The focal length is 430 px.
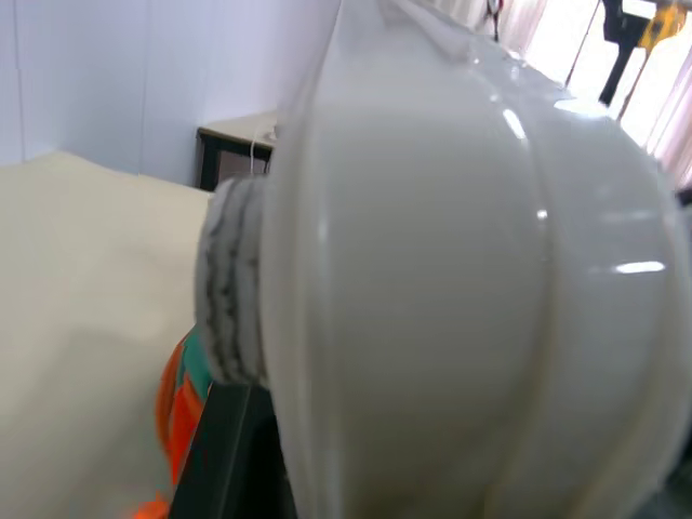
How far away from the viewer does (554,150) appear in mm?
65

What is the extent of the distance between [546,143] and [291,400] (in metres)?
0.055

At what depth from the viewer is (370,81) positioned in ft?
0.238

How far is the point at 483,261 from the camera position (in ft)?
0.201

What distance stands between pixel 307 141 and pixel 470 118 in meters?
0.027

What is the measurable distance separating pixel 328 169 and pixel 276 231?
12 mm

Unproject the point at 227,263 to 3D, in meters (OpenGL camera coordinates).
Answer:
(-0.018, 0.000, -0.064)

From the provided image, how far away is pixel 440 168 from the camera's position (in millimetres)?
65

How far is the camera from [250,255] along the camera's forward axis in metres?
0.065

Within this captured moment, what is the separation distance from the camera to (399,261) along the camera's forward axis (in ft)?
0.198

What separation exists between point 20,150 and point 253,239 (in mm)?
769

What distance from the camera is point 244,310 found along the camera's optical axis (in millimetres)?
66

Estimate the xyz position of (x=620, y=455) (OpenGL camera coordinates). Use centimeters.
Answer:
(3.9, -2.8, -6.0)

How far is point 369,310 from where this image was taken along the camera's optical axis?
0.194 ft

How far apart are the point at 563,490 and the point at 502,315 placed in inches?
1.11

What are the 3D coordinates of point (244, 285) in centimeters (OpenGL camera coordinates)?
(-1.5, -0.4, -6.5)

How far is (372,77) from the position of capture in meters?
0.073

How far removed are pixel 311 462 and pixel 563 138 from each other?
62 mm
